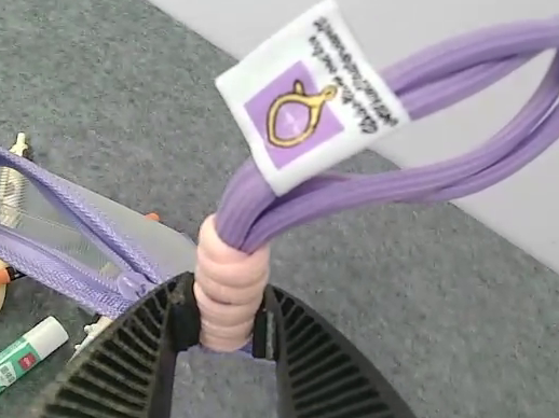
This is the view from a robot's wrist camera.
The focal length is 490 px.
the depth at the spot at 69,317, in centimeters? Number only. 34
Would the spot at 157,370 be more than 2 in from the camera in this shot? Yes
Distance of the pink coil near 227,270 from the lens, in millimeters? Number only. 96
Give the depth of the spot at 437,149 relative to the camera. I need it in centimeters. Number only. 50
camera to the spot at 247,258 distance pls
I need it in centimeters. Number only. 10
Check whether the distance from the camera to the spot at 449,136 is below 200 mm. No
